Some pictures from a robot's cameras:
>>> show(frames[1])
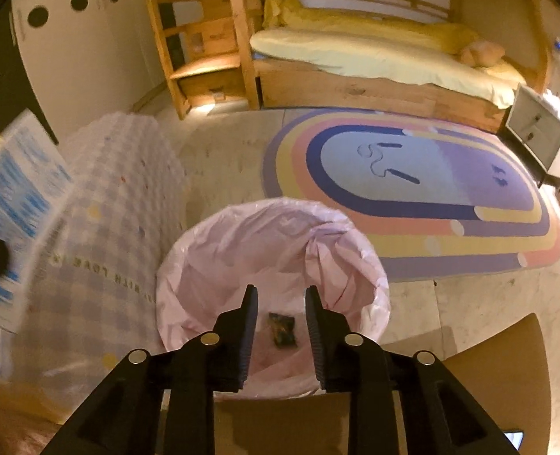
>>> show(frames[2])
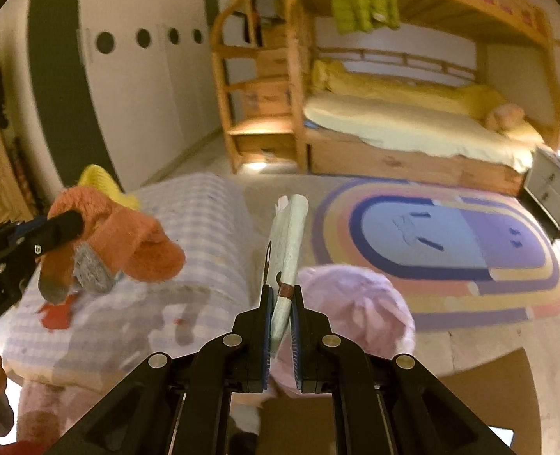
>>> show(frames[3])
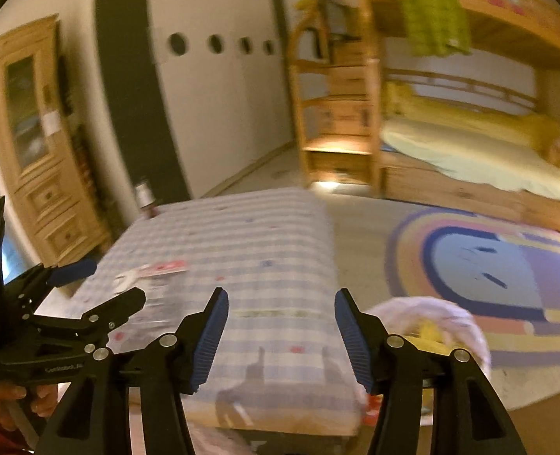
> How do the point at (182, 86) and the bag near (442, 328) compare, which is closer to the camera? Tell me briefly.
That's the bag near (442, 328).
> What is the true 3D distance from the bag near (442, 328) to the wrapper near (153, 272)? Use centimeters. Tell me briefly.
Looks like 55.7cm.
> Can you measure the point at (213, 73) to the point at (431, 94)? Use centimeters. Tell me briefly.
Estimated: 205.7cm.
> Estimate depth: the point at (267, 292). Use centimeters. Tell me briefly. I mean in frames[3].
Depth: 28.8cm.
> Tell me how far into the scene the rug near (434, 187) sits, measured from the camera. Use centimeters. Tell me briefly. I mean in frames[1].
About 71.3cm.
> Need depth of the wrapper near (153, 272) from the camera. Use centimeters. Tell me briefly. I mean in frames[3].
Looks like 35.3cm.
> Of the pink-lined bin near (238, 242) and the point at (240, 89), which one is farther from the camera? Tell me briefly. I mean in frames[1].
the point at (240, 89)
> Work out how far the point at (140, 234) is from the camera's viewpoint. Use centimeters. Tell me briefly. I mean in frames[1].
I'd estimate 26.0cm.
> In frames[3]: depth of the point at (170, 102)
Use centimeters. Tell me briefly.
117.2cm, roughly.
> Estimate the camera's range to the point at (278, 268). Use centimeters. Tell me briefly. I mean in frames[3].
32.4cm from the camera.
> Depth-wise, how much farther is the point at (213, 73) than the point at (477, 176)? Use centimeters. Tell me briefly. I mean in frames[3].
The point at (213, 73) is farther by 47.9cm.
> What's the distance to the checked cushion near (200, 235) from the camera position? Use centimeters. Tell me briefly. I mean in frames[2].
Roughly 35.7cm.
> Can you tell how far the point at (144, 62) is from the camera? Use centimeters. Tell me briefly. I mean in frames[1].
I'd estimate 143.9cm.
